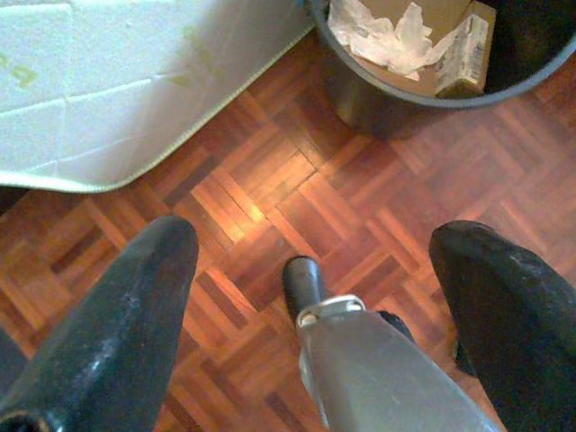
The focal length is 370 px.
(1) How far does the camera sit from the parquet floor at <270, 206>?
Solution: 0.641 m
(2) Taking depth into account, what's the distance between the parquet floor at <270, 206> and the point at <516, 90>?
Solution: 0.398 m
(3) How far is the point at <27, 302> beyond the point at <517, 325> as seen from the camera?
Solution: 0.562 m
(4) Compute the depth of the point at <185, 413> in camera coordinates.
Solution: 0.625 m
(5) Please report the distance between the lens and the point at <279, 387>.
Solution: 0.626 m
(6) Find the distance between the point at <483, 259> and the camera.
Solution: 0.079 m
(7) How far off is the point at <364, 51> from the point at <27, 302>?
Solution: 0.685 m
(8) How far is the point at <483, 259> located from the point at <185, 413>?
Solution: 0.677 m
